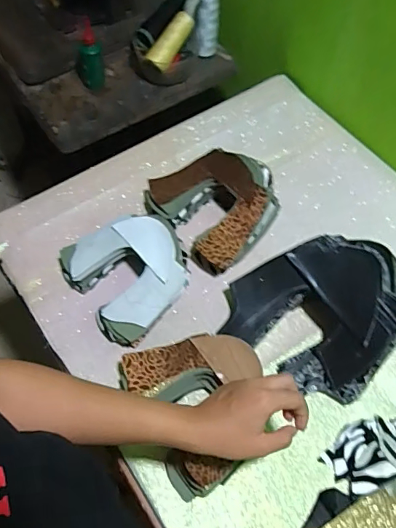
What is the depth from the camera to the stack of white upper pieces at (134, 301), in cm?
62.0
